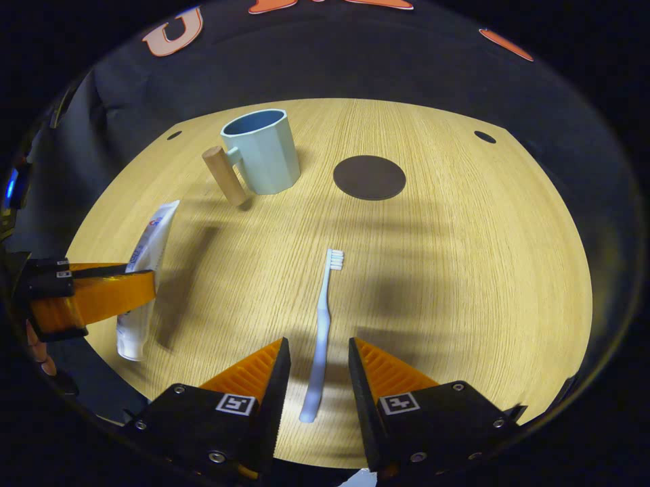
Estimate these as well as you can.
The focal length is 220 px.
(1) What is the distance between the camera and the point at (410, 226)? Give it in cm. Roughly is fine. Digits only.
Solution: 22
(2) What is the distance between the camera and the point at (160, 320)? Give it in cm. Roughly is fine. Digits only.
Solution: 18
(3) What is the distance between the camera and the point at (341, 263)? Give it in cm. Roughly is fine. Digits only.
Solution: 21
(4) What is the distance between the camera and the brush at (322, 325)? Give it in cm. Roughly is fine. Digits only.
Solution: 17
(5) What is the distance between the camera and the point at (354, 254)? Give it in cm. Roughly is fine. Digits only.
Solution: 21
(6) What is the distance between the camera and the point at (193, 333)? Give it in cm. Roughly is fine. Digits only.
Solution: 18
